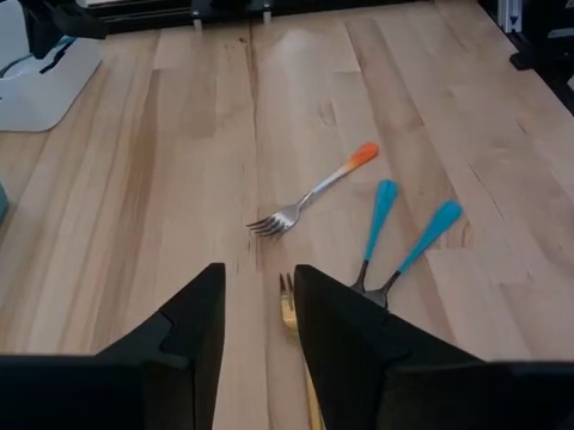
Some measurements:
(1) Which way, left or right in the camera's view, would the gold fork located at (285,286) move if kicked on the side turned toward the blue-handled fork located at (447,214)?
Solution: left
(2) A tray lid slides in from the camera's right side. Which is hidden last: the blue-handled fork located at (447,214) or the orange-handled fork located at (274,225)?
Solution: the orange-handled fork
